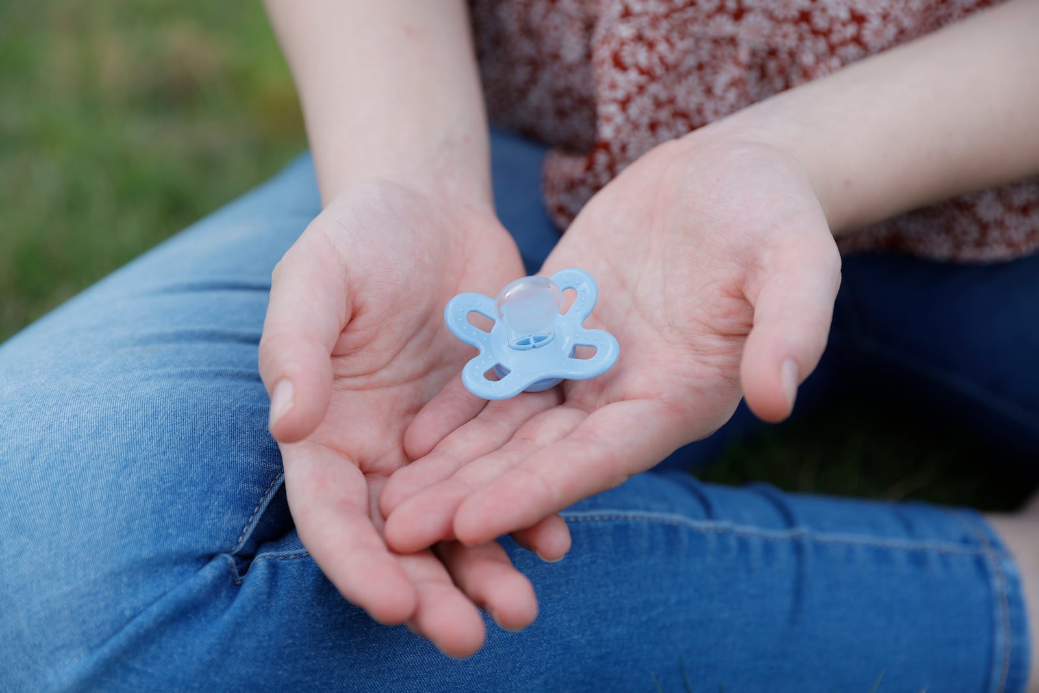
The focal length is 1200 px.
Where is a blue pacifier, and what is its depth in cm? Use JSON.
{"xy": [531, 336], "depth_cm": 38.6}
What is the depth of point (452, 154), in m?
0.443
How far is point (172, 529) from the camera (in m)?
0.338
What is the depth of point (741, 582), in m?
0.400
